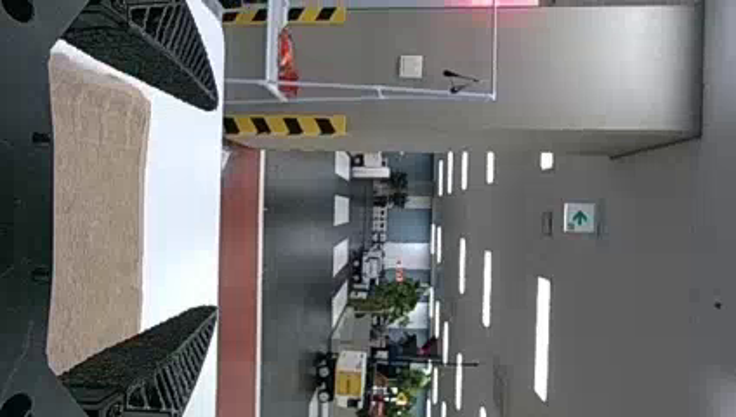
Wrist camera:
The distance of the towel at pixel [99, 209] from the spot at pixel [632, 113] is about 7.8 ft.
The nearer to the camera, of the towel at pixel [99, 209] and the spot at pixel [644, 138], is the towel at pixel [99, 209].
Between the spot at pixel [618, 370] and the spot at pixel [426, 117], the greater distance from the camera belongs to the spot at pixel [618, 370].
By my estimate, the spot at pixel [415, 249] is 32.1 ft from the camera.
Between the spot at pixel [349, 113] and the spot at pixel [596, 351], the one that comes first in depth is the spot at pixel [349, 113].
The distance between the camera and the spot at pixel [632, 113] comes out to 6.5 ft.
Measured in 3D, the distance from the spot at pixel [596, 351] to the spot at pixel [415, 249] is 22.6 ft.
